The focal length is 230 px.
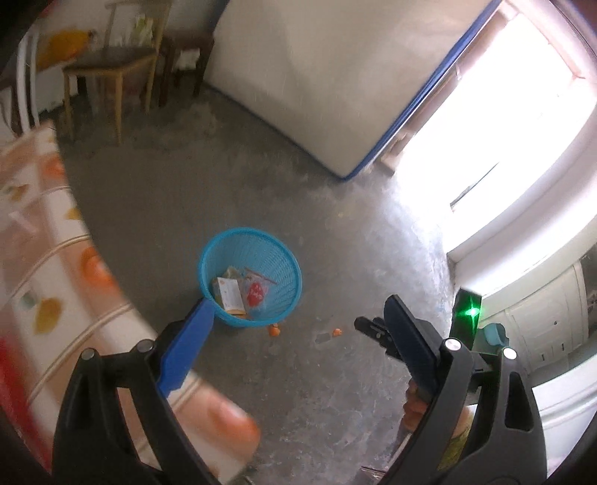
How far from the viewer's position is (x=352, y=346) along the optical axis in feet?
2.523

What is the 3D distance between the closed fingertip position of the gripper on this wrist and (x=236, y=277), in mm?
574

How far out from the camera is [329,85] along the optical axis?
1027 mm

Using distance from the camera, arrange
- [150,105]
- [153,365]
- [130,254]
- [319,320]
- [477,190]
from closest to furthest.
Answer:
[153,365] → [130,254] → [319,320] → [150,105] → [477,190]

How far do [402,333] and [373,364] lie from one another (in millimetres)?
837

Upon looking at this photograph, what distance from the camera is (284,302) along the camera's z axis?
0.555 meters

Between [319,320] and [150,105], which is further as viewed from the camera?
[150,105]

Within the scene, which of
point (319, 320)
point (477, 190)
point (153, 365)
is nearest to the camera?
point (153, 365)

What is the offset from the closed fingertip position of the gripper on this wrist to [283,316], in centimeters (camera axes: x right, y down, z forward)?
(-3.8, 14.1, 36.5)

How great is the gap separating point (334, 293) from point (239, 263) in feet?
1.318

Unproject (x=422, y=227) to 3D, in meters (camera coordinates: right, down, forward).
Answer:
(0.896, -0.079, 1.512)

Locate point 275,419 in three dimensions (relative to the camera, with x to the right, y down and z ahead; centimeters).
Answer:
(-7.4, 53.7, 52.4)

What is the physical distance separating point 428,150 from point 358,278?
6.055 ft

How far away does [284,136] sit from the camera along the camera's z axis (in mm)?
1319

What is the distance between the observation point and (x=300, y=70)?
103.7 centimetres

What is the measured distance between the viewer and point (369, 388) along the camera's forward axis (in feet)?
2.282

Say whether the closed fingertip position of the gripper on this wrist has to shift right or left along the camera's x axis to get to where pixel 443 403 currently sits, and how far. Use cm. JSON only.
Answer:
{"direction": "right", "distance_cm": 4.3}

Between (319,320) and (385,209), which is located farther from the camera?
(385,209)

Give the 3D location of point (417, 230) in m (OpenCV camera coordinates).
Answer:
(0.809, -0.052, 1.440)

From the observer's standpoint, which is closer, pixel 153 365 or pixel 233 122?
pixel 153 365

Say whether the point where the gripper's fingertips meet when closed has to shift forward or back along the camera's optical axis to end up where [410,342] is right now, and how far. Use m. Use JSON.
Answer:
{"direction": "back", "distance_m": 0.047}

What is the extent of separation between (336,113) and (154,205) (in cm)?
99.5

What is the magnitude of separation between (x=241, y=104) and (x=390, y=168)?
4.115 ft

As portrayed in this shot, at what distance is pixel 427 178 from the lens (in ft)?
7.058

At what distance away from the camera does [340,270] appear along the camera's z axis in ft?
3.101

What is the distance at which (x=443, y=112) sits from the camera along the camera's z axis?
1689 mm

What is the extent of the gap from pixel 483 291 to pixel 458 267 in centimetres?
35.4
